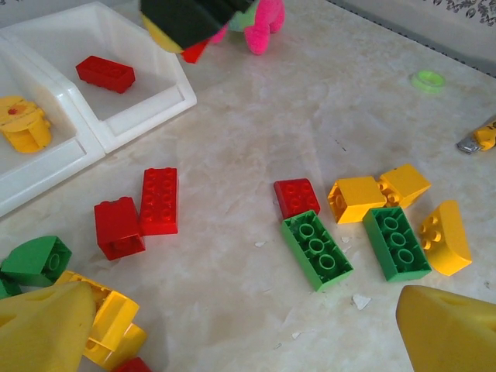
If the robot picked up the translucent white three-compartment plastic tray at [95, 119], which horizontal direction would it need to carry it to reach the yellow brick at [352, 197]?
right

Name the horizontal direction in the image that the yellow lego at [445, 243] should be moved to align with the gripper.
left

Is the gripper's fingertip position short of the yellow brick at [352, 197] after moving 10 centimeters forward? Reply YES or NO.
YES

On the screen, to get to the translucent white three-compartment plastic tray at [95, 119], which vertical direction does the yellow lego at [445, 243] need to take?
up

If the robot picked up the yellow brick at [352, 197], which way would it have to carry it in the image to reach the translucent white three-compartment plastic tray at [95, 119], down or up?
up

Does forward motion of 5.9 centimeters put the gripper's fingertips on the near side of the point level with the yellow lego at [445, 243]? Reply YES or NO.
YES

